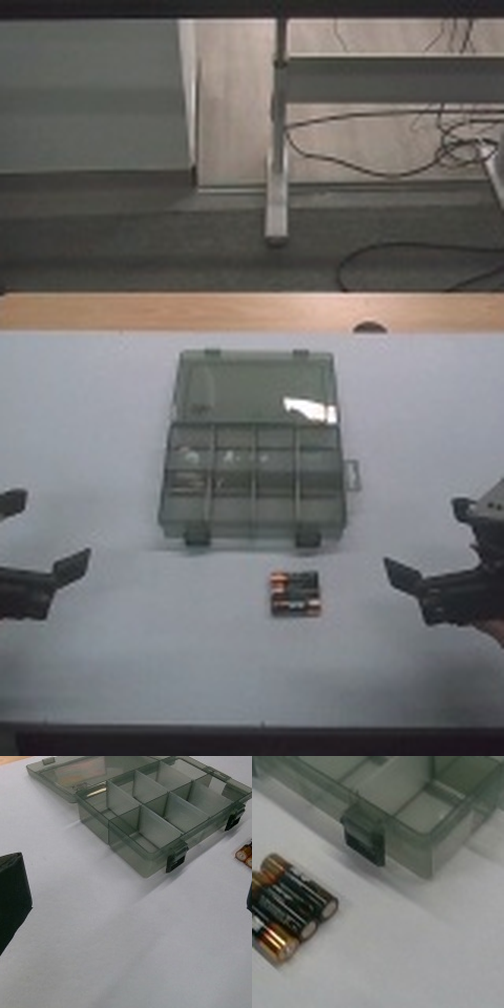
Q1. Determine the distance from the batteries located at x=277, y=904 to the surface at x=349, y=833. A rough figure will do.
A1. 53 mm

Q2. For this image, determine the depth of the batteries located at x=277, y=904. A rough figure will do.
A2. 232 mm

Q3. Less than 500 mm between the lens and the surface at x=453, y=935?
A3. Yes

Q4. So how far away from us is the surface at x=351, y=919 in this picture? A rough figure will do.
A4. 237 mm

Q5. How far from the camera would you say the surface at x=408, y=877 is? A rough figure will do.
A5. 246 mm

